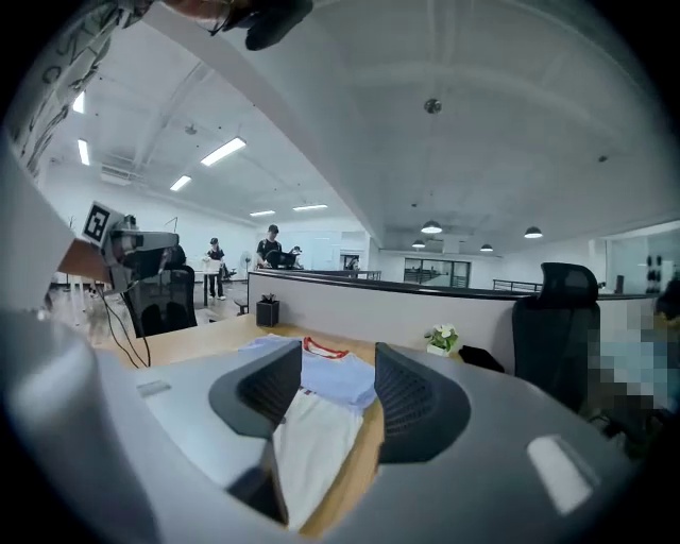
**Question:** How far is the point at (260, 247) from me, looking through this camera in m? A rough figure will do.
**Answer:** approx. 2.9 m

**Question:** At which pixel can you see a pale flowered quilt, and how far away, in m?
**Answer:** pale flowered quilt not found

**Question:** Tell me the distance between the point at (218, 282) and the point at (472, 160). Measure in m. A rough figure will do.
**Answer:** approx. 6.4 m

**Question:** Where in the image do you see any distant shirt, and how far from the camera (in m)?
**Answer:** (320, 409), 0.3 m

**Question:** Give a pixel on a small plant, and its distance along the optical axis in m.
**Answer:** (440, 340), 0.5 m

